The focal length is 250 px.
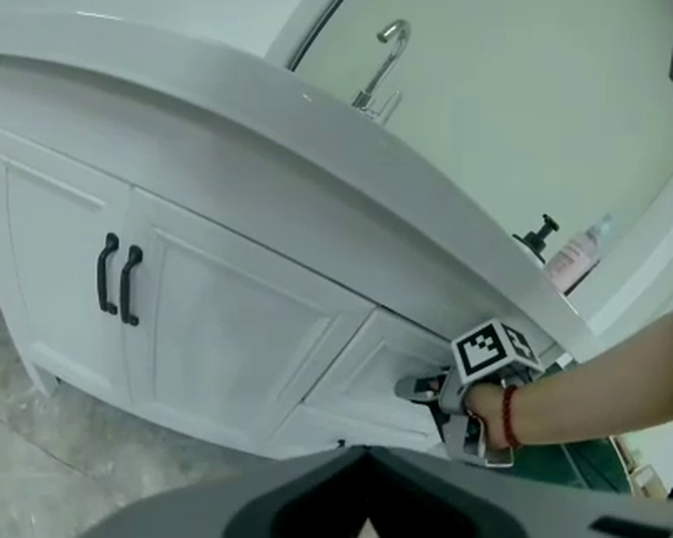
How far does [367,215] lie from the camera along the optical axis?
0.789 ft

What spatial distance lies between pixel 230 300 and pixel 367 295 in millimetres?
161

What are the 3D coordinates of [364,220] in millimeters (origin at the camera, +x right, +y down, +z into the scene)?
(26, -47, 243)

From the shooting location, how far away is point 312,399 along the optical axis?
1.219 feet

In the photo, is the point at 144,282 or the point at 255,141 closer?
the point at 255,141

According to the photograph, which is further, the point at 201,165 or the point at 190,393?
the point at 190,393

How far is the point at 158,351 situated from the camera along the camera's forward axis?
0.332 meters

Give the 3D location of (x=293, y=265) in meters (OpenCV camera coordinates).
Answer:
(-0.045, -0.004, 0.268)

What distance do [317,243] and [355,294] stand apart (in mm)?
71

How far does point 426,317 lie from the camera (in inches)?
11.52

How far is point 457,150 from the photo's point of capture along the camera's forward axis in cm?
80.3

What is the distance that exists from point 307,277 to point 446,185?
16.3cm

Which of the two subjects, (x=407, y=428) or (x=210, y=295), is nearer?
(x=210, y=295)

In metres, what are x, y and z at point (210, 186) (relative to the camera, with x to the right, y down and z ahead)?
(-0.119, -0.080, 0.233)

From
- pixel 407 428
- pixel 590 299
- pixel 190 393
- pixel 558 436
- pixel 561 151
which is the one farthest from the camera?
pixel 590 299

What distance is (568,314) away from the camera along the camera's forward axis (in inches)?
9.23

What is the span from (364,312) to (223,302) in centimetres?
16.8

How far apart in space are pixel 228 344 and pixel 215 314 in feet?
0.165

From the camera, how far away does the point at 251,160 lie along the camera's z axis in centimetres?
22.1

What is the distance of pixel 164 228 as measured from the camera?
251mm

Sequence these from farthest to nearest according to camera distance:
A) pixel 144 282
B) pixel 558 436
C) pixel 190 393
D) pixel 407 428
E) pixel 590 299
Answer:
pixel 590 299, pixel 407 428, pixel 190 393, pixel 144 282, pixel 558 436

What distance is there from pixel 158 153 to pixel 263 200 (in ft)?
0.376

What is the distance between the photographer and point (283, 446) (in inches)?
17.90
